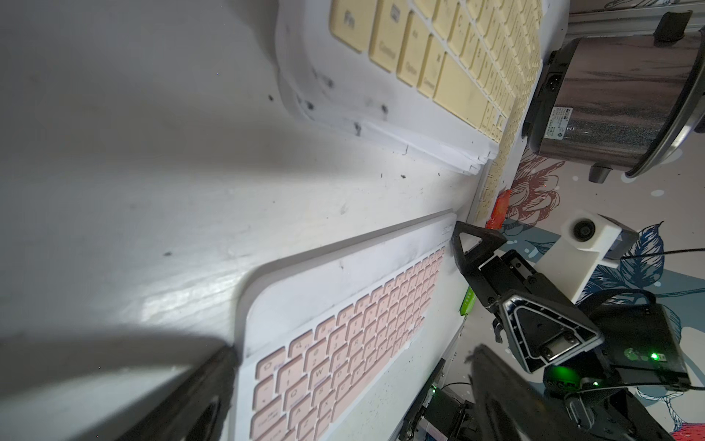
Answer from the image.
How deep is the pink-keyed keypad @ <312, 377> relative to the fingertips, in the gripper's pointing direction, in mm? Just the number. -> 18
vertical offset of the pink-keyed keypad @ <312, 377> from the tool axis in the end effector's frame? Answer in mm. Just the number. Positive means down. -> 42
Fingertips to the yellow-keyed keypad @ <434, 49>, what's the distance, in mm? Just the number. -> 113
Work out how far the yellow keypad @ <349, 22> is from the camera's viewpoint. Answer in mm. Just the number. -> 59
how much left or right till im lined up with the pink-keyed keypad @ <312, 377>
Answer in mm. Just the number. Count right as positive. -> -21
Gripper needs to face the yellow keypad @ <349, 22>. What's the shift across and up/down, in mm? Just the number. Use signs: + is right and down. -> (-1, -100)
